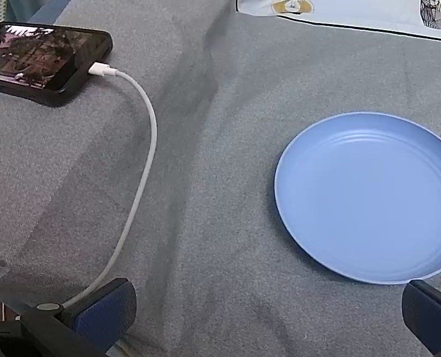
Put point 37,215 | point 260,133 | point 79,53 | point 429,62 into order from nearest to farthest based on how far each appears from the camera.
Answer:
1. point 37,215
2. point 79,53
3. point 260,133
4. point 429,62

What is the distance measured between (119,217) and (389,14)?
1.691ft

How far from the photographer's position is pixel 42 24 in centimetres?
33.0

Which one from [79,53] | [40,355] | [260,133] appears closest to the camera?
[40,355]

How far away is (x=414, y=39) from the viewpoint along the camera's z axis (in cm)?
52.2

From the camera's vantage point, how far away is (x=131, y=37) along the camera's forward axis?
341 mm

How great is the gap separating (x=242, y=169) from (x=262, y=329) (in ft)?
0.542

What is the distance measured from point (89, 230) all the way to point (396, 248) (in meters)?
0.253

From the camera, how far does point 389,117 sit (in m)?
0.404

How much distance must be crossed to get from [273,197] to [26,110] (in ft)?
0.769

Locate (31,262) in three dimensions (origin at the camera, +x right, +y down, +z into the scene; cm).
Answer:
(-11.8, 5.1, 23.1)

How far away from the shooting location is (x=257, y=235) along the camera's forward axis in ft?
1.200

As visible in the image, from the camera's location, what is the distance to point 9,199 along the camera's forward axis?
24.0 cm

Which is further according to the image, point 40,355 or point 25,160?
point 25,160

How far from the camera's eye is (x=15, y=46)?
1.031 ft

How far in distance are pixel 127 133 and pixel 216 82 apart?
0.188 m

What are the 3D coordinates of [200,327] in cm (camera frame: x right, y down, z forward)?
(-1.8, 12.3, 32.4)

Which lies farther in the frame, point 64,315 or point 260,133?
point 260,133

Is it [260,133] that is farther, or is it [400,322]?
[260,133]

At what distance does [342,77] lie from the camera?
486 mm

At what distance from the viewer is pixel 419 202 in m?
0.356

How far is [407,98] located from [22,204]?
16.80 inches

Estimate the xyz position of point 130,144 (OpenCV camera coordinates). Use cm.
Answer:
(-7.0, -2.6, 31.3)
